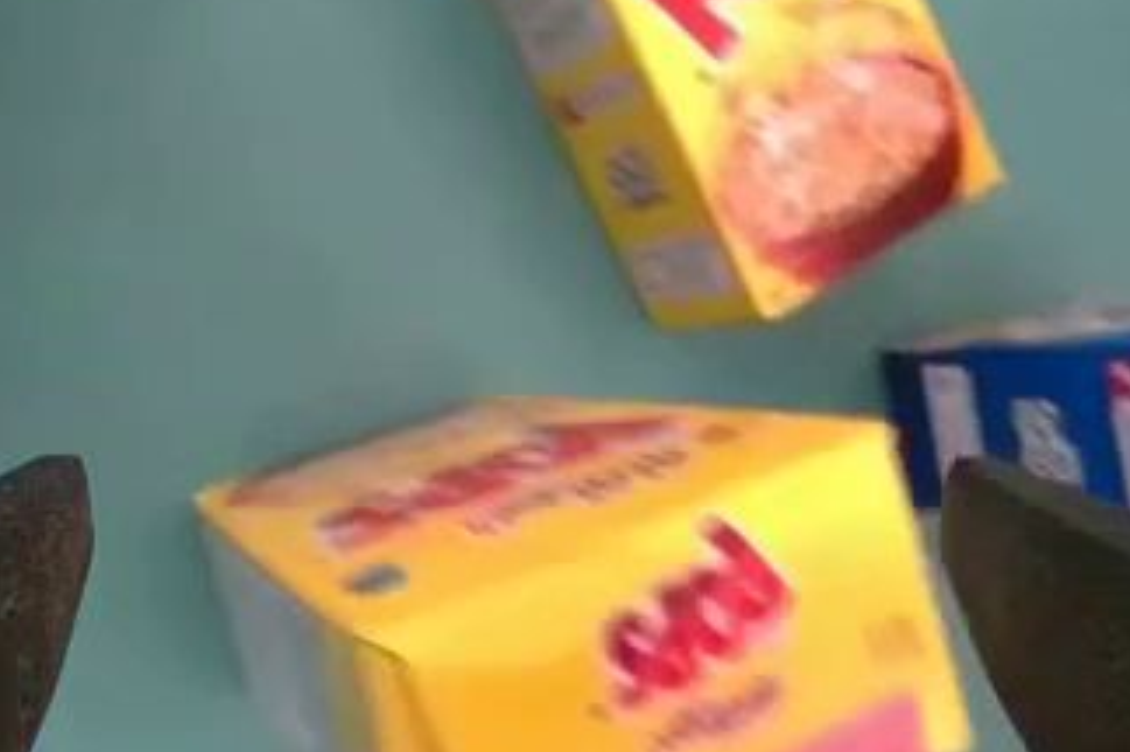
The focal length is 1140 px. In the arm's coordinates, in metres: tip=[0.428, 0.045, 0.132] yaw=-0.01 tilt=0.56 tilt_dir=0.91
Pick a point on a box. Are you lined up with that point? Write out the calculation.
Box: pixel (568, 645)
Going straight down, the gripper lands at: (239, 455)
Gap right in the picture ≈ 0.009 m
Gap up in the picture ≈ -0.016 m
Picture right, in the arm's axes = (cos(yaw), sin(yaw)) = (cos(-0.01), sin(-0.01)) = (1.000, -0.010)
Picture up, in the arm's axes = (-sin(yaw), cos(yaw)) = (0.010, 1.000)
Move = gap right × picture right + gap up × picture up = 0.009 × (1.000, -0.010) + (-0.016) × (0.010, 1.000) = (0.009, -0.016) m
Target = tip + move = (0.428, 0.045) + (0.009, -0.016) = (0.437, 0.029) m
Distance to move = √(0.009² + (-0.016)²) = 0.018 m
Lined up (within 0.02 m)? 0.018 < 0.02, so yes
